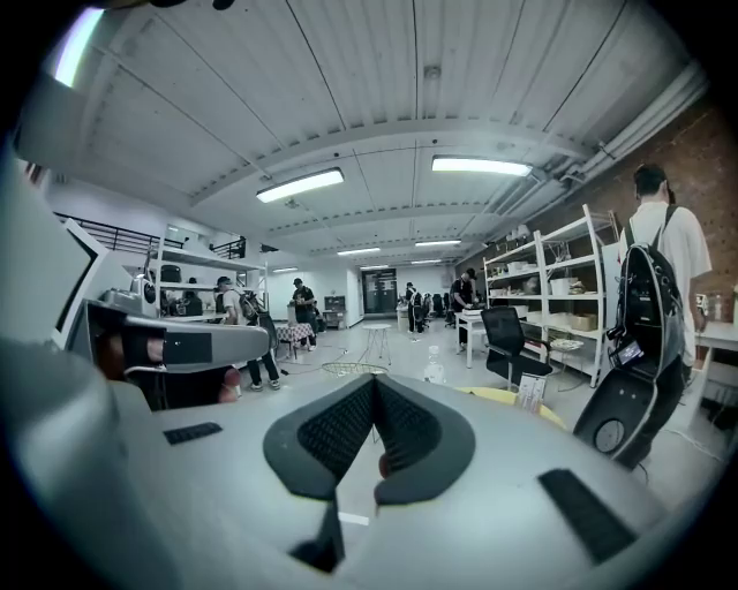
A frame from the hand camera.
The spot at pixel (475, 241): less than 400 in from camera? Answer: Yes.
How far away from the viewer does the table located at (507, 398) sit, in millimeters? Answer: 556 mm.
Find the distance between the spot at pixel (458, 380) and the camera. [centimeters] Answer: 207.1 cm.
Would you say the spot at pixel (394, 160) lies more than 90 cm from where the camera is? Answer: Yes.
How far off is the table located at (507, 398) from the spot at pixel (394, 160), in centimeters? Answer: 261.1 cm.
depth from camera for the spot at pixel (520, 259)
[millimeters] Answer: 3067 mm.
